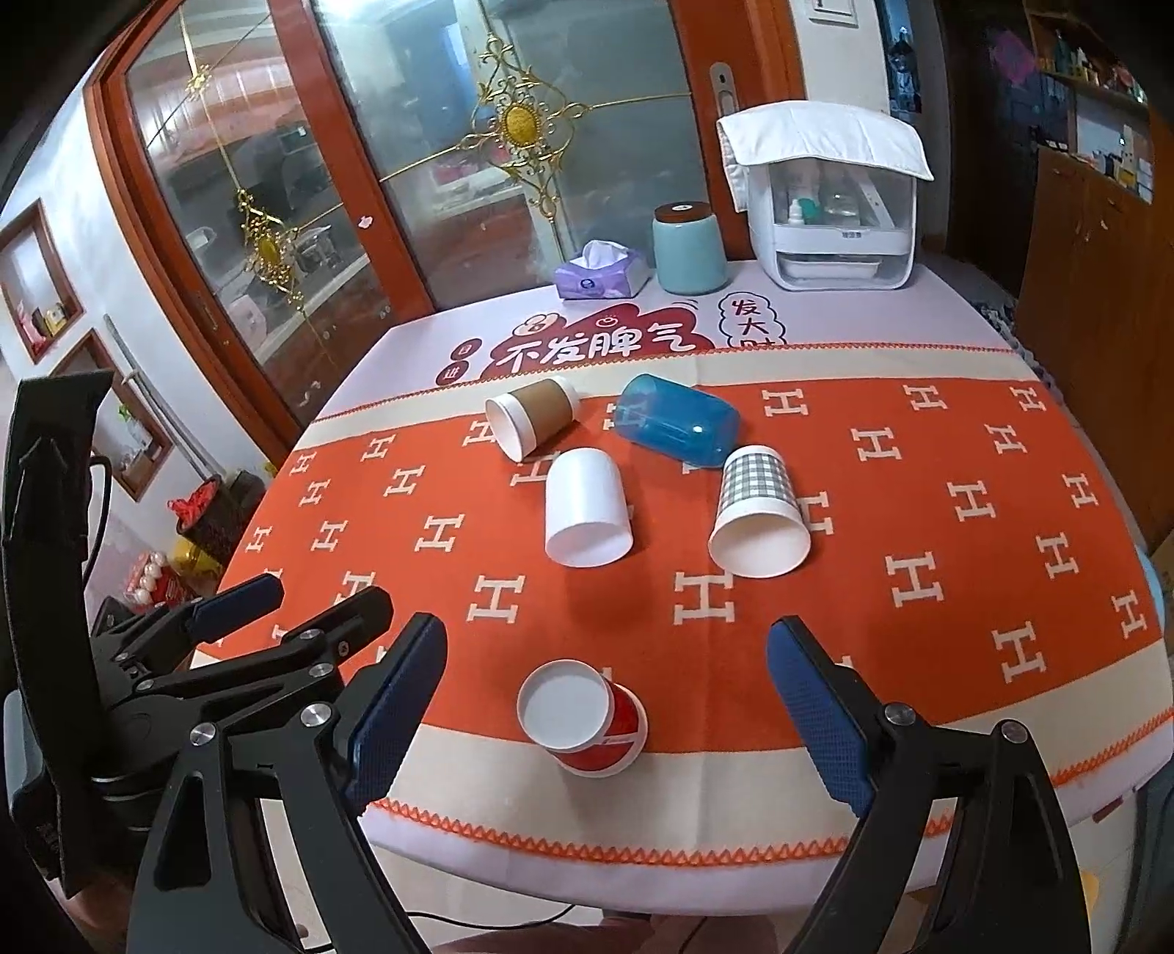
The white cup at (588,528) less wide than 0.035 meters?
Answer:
no
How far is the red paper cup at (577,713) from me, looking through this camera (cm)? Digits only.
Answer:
23.0
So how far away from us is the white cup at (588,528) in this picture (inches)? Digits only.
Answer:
13.5
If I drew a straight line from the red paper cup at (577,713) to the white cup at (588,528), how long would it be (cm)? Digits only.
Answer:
15.0
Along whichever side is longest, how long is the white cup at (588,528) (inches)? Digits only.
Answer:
4.0
